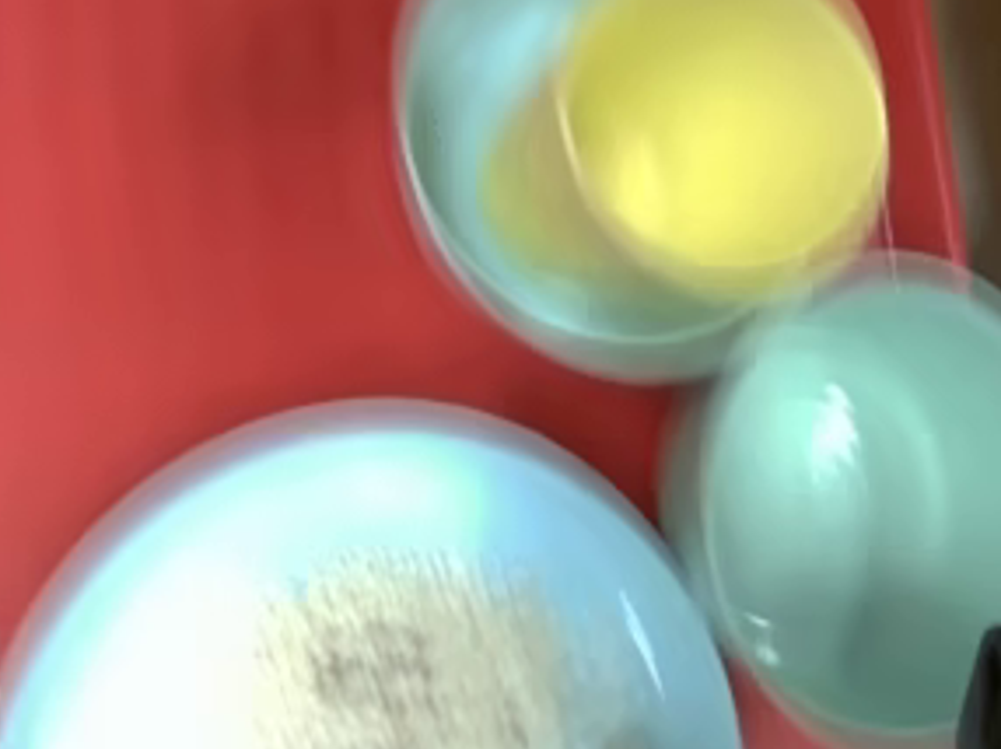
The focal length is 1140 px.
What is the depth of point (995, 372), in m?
0.30
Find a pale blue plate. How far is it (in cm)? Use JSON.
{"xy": [344, 477], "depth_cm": 27.9}
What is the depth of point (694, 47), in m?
0.26
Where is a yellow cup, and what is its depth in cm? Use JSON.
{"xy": [687, 159], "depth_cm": 27.1}
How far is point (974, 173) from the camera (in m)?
0.37
